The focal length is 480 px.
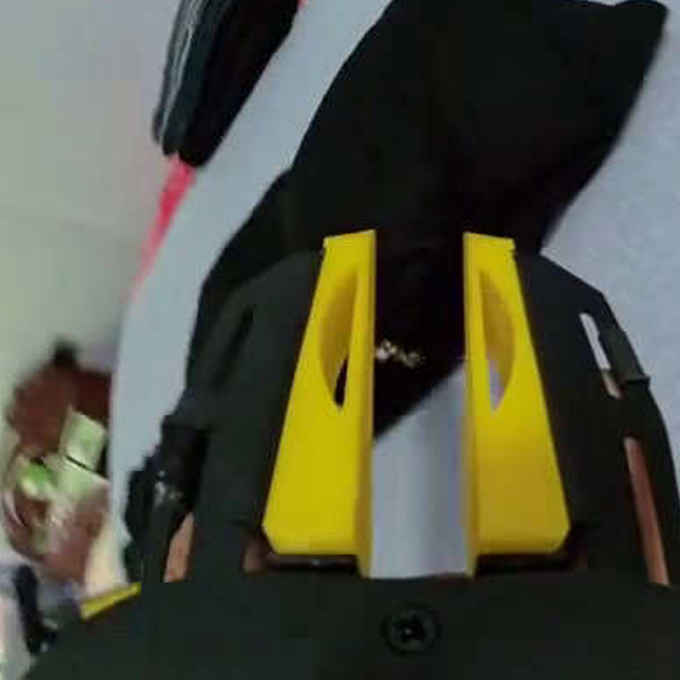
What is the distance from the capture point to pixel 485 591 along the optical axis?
5.2cm

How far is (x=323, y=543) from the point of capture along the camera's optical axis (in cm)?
6.6

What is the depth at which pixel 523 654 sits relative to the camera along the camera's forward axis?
0.151 feet

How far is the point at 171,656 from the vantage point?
5.0 cm

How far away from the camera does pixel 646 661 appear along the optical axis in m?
0.04

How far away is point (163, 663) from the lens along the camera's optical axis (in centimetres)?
5.0

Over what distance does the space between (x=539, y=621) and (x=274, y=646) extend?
0.098ft

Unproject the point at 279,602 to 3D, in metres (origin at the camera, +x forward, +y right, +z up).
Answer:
(0.054, -0.008, -0.031)

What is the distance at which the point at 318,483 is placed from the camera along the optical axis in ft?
0.24

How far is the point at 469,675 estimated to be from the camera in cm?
4.6

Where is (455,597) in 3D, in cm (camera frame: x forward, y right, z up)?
(5.2, 1.2, -3.0)

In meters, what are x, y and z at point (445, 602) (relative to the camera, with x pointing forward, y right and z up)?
(0.052, 0.011, -0.031)

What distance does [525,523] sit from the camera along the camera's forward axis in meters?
0.06
